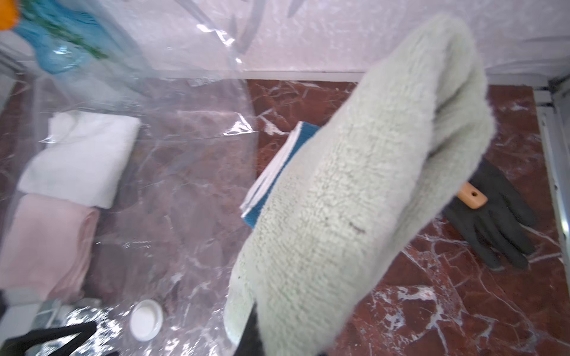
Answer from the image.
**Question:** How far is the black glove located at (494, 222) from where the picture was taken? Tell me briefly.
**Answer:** Its depth is about 11.1 inches.

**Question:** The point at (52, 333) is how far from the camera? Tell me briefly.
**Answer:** Roughly 9.3 inches from the viewpoint.

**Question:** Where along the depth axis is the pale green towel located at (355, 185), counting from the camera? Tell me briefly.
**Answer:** Looks like 2.5 inches.

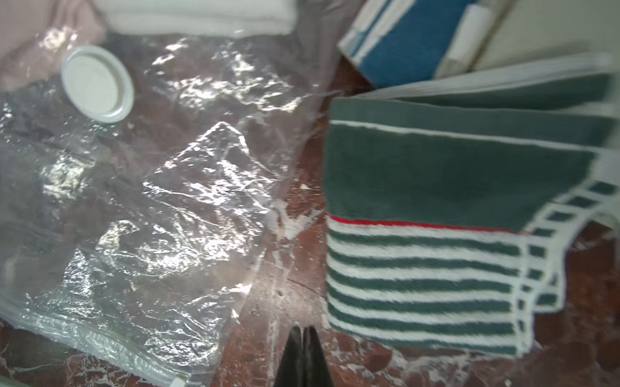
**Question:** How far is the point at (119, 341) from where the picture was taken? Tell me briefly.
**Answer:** Its depth is about 9.5 inches.

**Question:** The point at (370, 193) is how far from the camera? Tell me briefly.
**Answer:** Roughly 7.1 inches from the viewpoint.

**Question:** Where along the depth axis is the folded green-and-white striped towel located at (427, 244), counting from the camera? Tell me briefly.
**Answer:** Looks like 7.4 inches.

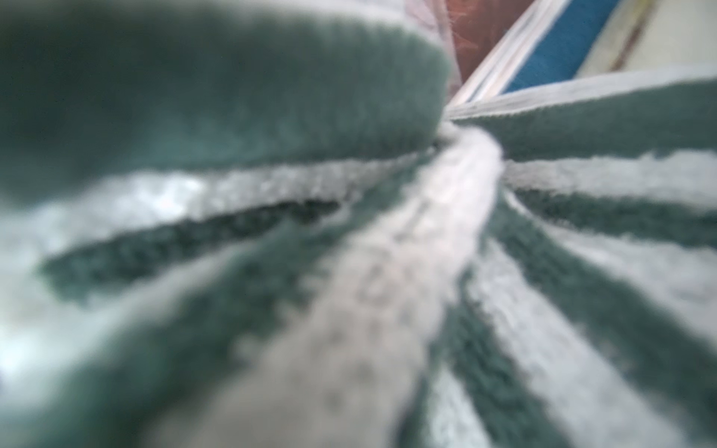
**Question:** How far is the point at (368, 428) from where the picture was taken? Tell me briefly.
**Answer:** Its depth is about 1.6 inches.

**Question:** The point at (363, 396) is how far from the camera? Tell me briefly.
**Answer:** Roughly 1.7 inches from the viewpoint.

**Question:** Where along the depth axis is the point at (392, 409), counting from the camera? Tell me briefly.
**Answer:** Looks like 1.7 inches.

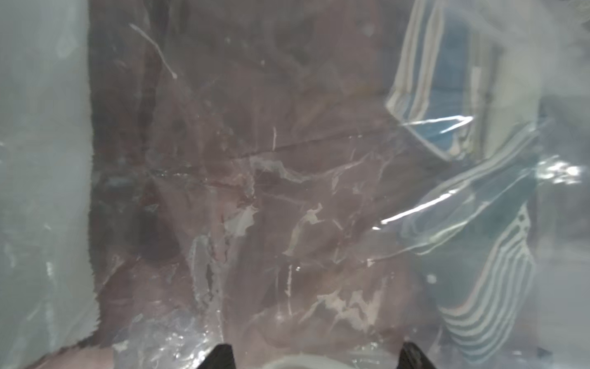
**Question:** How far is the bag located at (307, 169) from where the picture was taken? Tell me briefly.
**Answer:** Its depth is about 7.5 inches.

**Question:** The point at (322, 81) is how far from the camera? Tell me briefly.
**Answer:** Roughly 7.8 inches from the viewpoint.

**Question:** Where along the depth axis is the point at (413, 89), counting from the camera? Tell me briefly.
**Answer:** Looks like 8.8 inches.

